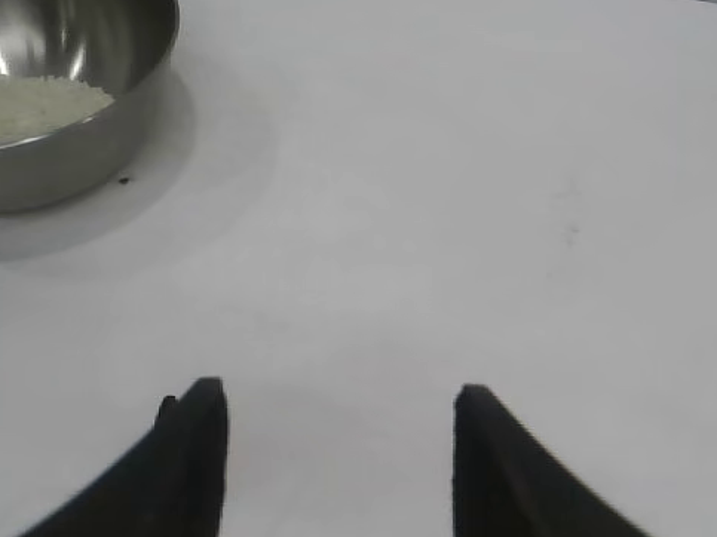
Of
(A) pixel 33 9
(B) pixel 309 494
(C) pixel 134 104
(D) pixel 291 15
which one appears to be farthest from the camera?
(D) pixel 291 15

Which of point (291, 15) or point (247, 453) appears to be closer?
point (247, 453)

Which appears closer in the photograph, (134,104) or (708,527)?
(708,527)

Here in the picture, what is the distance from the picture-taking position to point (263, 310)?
1.148 ft

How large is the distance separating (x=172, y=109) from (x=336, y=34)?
121 mm

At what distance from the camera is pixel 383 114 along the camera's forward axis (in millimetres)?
438

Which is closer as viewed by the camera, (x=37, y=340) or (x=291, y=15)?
(x=37, y=340)

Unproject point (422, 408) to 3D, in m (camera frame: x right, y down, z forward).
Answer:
(0.027, 0.059, 0.324)

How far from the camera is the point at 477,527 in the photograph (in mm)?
107

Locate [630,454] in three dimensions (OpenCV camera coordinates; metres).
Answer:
(0.111, 0.076, 0.317)

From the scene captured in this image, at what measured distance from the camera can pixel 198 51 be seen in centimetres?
46.5

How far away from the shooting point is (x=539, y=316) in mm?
357

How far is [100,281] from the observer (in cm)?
35.5

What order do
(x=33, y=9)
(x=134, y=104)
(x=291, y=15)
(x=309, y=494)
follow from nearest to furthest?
(x=309, y=494), (x=134, y=104), (x=33, y=9), (x=291, y=15)

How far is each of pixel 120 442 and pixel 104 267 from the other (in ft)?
0.299

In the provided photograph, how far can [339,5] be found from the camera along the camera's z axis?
0.505 m

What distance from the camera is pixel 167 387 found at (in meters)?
0.323

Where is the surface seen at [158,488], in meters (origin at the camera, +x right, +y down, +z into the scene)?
(-0.023, 0.025, 0.087)

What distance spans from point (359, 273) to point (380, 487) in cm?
10.5

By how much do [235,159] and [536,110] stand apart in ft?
0.588

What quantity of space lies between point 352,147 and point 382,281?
0.306 feet

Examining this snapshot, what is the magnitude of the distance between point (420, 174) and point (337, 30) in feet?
0.450

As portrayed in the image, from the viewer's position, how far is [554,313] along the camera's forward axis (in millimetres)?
358
